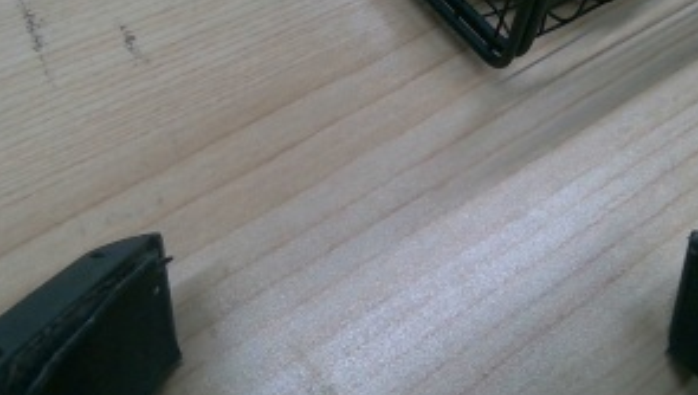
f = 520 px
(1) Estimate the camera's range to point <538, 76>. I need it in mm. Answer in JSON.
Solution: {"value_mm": 126}
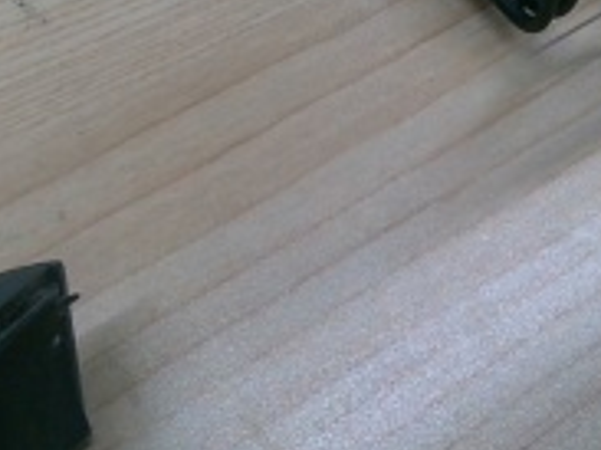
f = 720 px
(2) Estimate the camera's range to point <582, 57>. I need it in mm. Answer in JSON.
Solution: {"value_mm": 123}
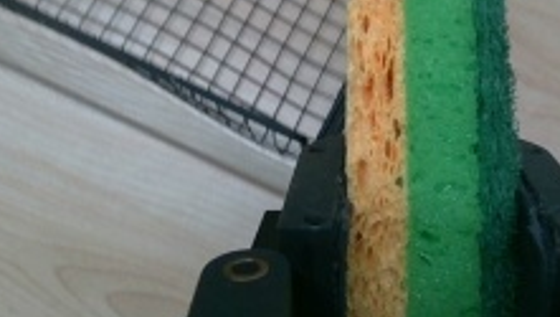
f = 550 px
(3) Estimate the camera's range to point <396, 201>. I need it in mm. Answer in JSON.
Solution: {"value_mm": 80}
